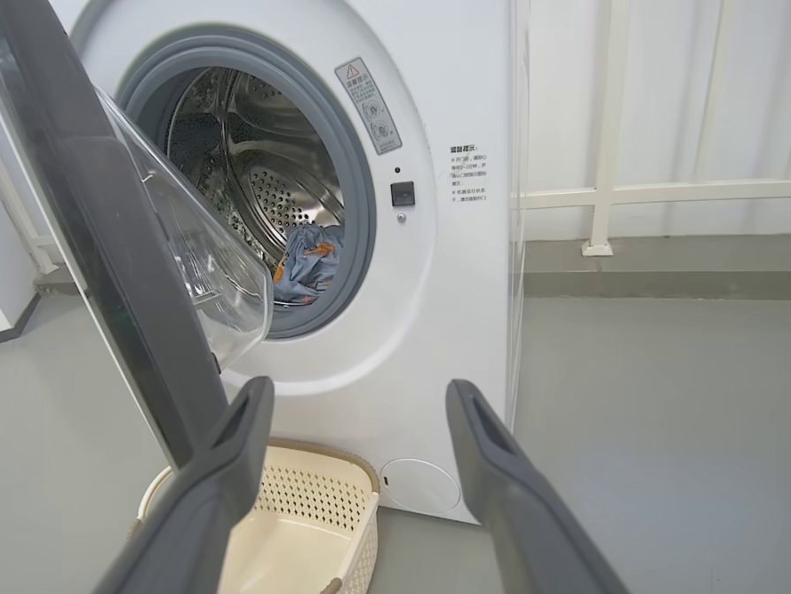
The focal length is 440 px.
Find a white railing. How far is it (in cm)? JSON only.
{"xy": [601, 196], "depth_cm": 108.3}
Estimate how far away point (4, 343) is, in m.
1.52
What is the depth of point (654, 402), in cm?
73.8
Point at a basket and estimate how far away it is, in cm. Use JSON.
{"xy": [300, 554], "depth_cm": 59.8}
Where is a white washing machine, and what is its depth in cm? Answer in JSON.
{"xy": [329, 109], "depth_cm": 38.4}
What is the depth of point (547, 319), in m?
1.05
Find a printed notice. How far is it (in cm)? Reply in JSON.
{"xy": [352, 74], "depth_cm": 36.5}
